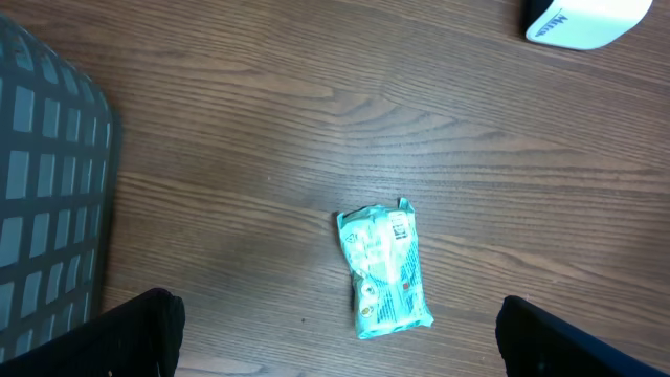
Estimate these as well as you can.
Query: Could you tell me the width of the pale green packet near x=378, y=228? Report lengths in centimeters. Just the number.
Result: 6.5
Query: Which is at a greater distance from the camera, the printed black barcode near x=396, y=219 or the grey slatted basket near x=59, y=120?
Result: printed black barcode
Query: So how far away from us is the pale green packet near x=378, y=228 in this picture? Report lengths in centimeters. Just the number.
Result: 32.1
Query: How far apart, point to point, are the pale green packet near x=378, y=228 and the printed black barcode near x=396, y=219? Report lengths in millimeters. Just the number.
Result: 20
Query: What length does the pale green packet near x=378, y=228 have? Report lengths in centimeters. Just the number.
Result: 11.8
